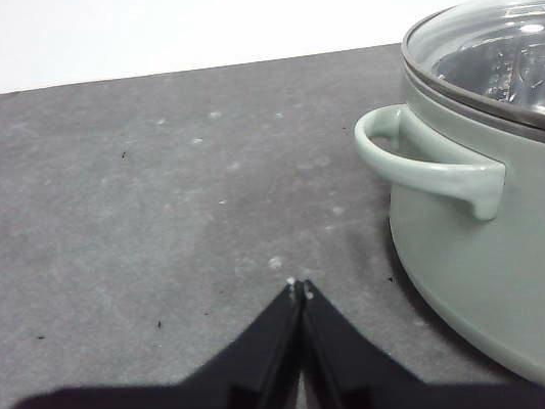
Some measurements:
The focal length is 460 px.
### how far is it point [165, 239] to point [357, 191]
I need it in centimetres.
Roughly 16.1 cm in a straight line.

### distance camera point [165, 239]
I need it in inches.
Depth: 14.4 in.

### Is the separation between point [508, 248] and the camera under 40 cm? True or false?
True

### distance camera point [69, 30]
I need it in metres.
I'd say 0.690 m.

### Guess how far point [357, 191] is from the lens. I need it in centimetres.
38.8 cm or so.

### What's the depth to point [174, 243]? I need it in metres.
0.360 m or so.

